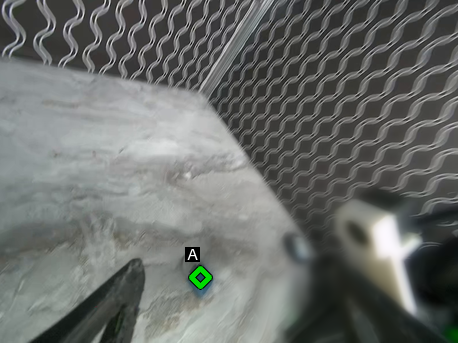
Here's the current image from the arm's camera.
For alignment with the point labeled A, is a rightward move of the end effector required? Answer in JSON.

{"estimate": false}

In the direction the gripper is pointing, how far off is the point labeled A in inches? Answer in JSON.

{"estimate_in": 5.9}

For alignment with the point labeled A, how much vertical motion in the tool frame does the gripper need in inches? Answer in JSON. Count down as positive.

{"down_in": 9.0}

